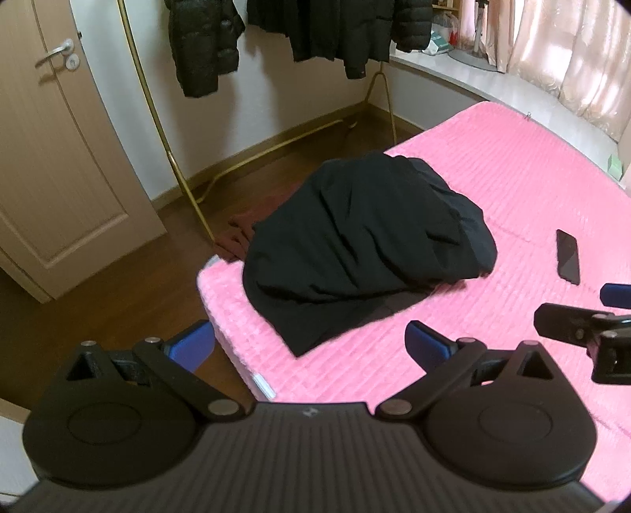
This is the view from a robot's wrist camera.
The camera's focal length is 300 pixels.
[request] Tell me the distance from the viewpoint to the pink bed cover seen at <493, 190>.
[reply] about 0.716 m
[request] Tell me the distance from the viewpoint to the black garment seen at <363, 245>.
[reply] about 0.552 m
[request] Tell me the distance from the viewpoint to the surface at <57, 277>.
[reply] about 1.003 m
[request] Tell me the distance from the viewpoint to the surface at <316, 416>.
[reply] about 0.063 m
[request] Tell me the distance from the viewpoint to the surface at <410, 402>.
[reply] about 0.068 m
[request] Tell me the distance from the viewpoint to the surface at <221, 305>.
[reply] about 0.556 m
